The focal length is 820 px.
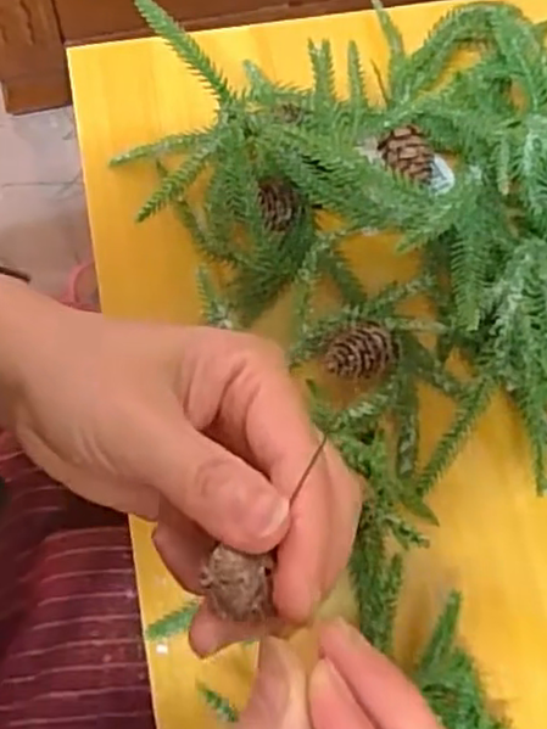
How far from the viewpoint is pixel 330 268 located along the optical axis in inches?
15.19

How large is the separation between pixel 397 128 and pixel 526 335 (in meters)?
0.108

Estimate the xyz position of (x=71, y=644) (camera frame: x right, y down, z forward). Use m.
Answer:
(-0.102, 0.136, 0.420)

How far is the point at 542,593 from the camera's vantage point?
0.375 meters

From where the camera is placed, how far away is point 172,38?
1.199 feet

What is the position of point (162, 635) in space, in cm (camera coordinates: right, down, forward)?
(-4.7, 10.9, 35.0)

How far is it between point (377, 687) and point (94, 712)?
270mm

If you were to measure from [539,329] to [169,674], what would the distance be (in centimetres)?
20.1

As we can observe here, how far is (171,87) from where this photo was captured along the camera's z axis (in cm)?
41.0

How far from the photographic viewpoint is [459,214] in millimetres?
360

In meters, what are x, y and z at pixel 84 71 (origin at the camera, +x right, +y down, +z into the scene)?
(-0.100, -0.156, 0.412)

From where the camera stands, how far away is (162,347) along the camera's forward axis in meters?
0.235

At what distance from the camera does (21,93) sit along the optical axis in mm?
946

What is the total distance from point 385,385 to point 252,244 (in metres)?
0.084

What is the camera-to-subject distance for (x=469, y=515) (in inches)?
14.85

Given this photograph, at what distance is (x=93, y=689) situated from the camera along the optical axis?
0.419m
